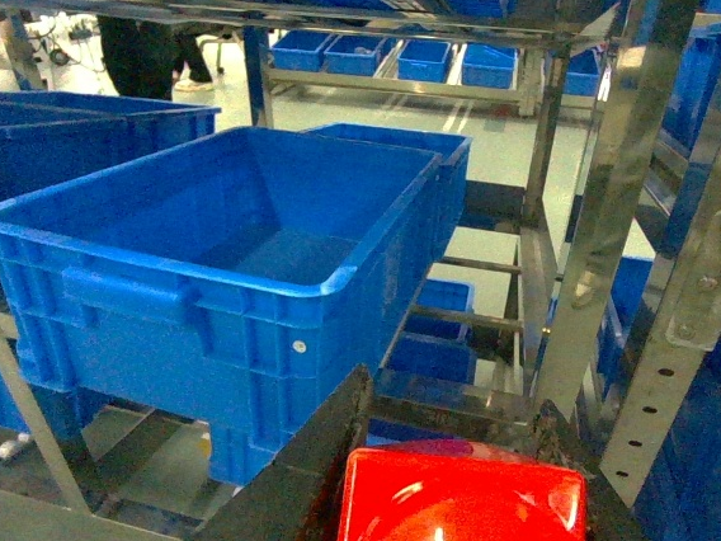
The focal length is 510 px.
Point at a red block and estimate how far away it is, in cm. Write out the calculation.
Location: (438, 489)
Edge pixels: (345, 490), (585, 490)
Size in the image = 585 - 345 = 240 px
Real size ≈ 3.1 cm
Distance = focal length * real size / size in the image = 510 * 3.1 / 240 = 6.6 cm
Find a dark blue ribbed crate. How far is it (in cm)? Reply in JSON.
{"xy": [210, 280], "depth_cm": 34.7}
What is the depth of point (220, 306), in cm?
36.1
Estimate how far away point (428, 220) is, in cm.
69.2
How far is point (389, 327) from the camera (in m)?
0.559
